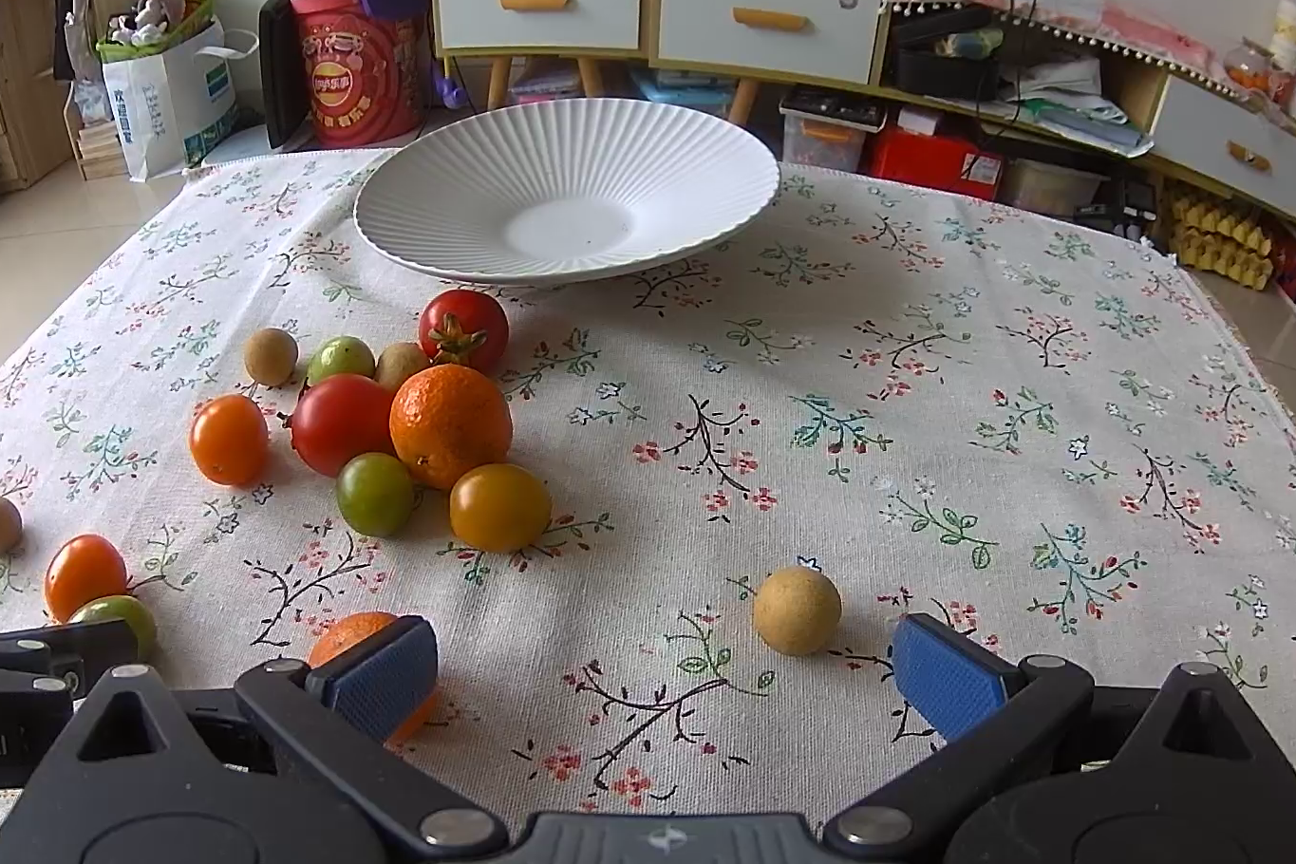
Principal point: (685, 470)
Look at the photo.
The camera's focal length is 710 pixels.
The camera defines the axes x right, y down, z forward. What's the position of the tan longan relative to it in inches?
Answer: (1.5, 1.7, 7.5)
